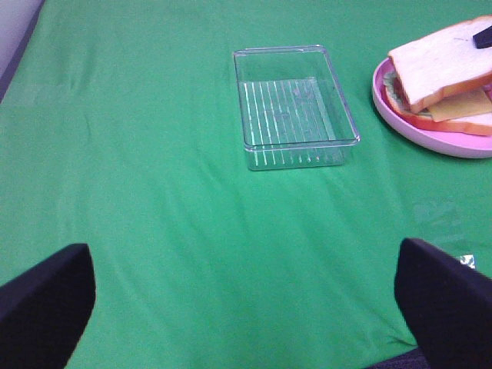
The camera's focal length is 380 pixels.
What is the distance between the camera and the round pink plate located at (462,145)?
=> 45.2 centimeters
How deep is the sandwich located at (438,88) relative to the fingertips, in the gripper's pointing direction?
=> 36.4 centimeters
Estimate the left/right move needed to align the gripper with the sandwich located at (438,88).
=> 24.1 centimeters right
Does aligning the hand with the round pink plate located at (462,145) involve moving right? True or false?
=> true
